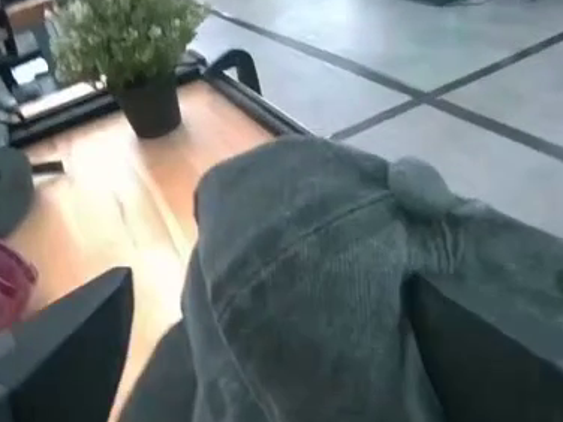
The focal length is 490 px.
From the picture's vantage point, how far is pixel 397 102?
2.315 metres

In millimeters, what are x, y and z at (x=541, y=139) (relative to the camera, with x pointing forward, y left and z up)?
(1896, -942, 260)

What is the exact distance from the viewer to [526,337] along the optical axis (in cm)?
7.8

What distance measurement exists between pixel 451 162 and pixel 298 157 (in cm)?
186.1

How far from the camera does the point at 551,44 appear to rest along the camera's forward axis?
8.212 ft

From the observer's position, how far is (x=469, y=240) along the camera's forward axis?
114 millimetres

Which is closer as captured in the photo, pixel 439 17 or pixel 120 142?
pixel 120 142

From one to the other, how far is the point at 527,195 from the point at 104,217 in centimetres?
152.3

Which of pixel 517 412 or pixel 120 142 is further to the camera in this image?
pixel 120 142

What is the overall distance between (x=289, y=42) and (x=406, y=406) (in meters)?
3.306

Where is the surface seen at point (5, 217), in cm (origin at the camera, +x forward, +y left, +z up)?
(49.5, 29.9, -0.7)

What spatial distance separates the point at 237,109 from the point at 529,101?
1846 mm

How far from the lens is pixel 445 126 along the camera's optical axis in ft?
6.825

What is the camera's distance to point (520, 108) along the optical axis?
209.2 centimetres

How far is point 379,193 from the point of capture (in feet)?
0.384

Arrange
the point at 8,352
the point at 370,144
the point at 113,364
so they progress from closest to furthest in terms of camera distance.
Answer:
the point at 8,352 → the point at 113,364 → the point at 370,144

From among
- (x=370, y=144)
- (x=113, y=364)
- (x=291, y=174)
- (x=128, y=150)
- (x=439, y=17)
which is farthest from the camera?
(x=439, y=17)

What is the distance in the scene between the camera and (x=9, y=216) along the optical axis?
0.502 meters

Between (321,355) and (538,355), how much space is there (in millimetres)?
45

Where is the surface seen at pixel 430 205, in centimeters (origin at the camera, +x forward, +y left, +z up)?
(11.5, -3.3, 0.1)

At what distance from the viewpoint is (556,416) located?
0.070 meters

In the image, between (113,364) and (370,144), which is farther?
(370,144)

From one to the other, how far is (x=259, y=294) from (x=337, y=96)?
2.450 metres
